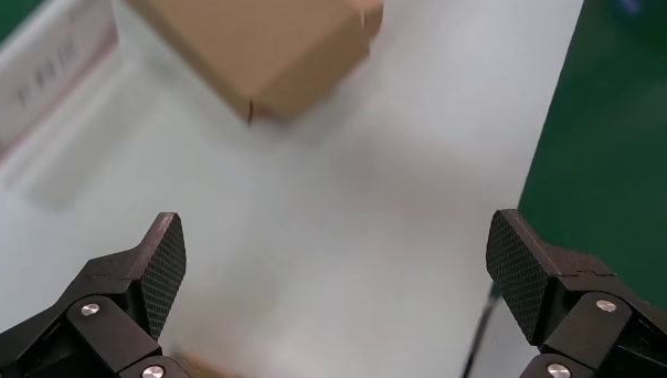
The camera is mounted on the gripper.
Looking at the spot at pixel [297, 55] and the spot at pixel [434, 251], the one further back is the spot at pixel [434, 251].
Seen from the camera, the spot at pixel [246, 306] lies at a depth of 47 centimeters.
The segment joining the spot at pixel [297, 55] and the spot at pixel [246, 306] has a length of 24 centimeters.
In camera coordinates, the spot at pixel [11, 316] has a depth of 41 centimeters.
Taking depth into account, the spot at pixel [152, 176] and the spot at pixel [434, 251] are 31 centimeters apart.
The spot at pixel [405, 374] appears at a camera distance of 48 centimeters.
